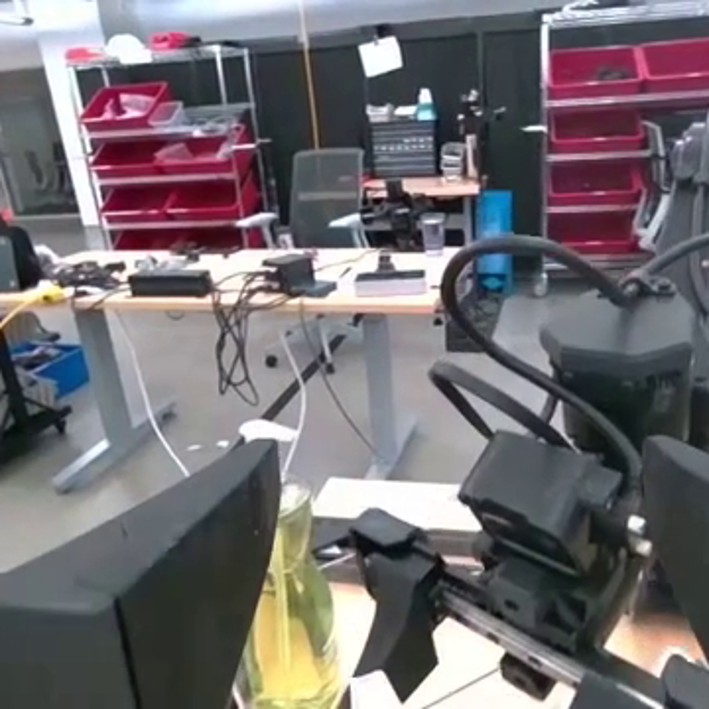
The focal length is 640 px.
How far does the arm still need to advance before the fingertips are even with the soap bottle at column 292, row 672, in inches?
10 inches
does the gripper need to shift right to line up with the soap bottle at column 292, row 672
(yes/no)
no
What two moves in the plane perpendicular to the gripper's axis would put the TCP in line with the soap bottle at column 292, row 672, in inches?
left: 4 inches, down: 12 inches
